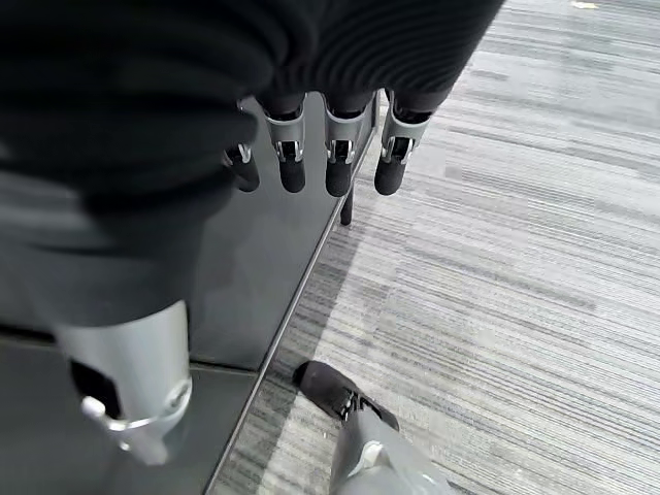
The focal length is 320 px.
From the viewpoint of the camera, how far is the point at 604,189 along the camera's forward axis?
67.9cm

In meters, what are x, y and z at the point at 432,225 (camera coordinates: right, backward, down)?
(0.251, -0.697, -0.080)

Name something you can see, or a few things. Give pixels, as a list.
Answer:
- floor (517,258)

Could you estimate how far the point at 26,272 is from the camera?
5.5 cm

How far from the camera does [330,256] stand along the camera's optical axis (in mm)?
700

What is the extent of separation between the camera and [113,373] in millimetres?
72

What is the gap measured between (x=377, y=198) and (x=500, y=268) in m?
0.290

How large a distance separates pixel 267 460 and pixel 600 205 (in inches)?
32.03

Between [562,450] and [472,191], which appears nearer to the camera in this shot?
[562,450]

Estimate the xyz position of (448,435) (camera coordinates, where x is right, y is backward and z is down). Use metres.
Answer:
(0.220, -0.540, 0.287)

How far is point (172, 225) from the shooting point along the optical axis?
0.061 m

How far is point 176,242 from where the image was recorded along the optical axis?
0.210 ft

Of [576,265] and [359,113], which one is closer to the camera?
[359,113]

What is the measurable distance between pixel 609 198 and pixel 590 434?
1.530 feet

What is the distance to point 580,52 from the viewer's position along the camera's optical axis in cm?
84.7

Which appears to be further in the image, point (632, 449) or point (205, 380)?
point (632, 449)

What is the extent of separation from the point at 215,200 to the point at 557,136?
933 mm

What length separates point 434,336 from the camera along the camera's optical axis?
0.605 m
